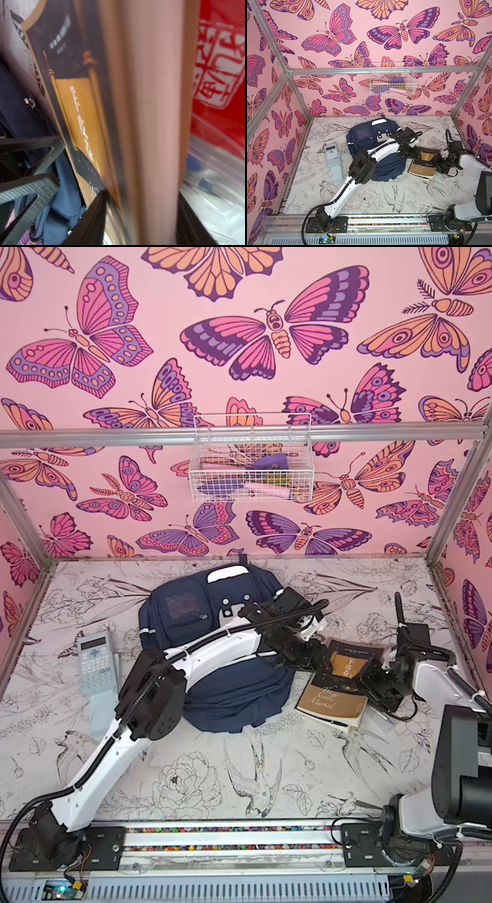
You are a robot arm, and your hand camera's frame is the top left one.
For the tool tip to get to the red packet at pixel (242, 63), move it 5.1cm to the right, 8.0cm up and 0.8cm forward.
